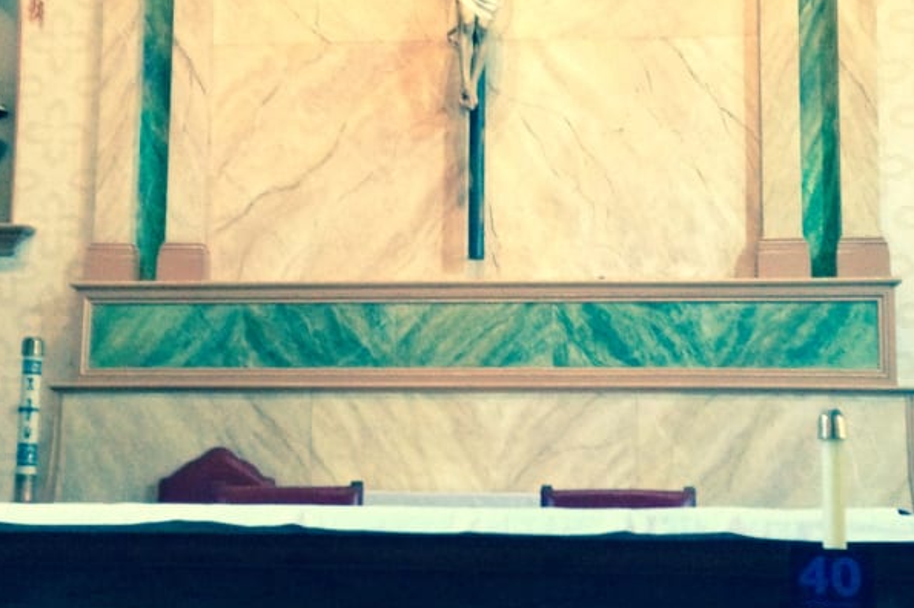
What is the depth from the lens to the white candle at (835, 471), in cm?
235.7
